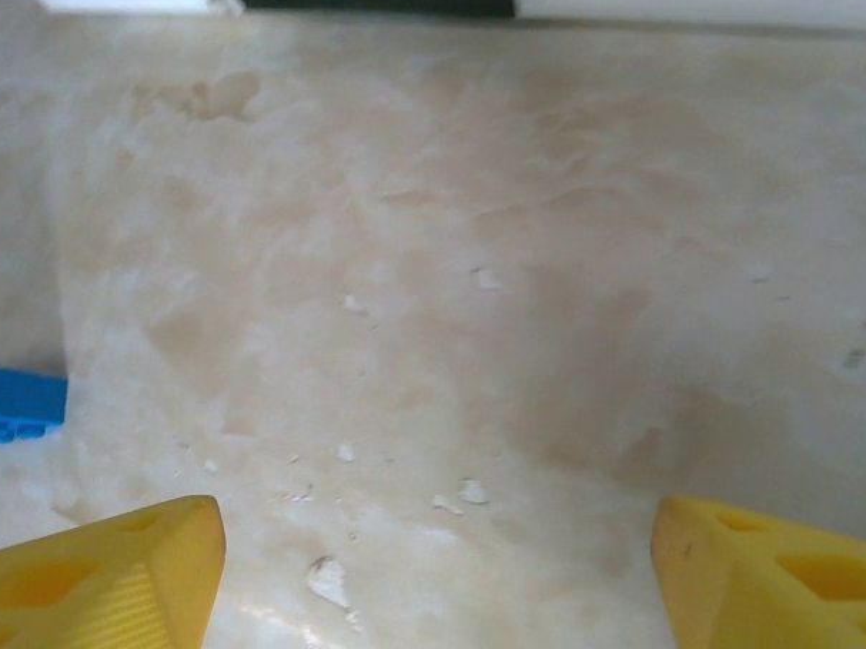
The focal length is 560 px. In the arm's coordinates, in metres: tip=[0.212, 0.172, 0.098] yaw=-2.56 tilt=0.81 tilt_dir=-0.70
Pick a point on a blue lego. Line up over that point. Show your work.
Blue lego: pixel (22, 405)
Spot straight below the gripper: (520, 511)
Offset right in the picture ≈ -0.191 m
Offset up in the picture ≈ 0.038 m
Picture right, in the arm's axes = (cos(yaw), sin(yaw)) = (cos(-2.56), sin(-2.56)) = (-0.836, -0.549)
Picture up, in the arm's axes = (-sin(yaw), cos(yaw)) = (0.549, -0.836)
Move = offset right × picture right + offset up × picture up = -0.191 × (-0.836, -0.549) + 0.038 × (0.549, -0.836) = (0.181, 0.073) m
Goal = tip + move = (0.212, 0.172) + (0.181, 0.073) = (0.393, 0.245) m
Length of the move = √(0.181² + 0.073²) = 0.195 m
Lined up before the move (within 0.02 m)? 0.195 ≥ 0.02, so no
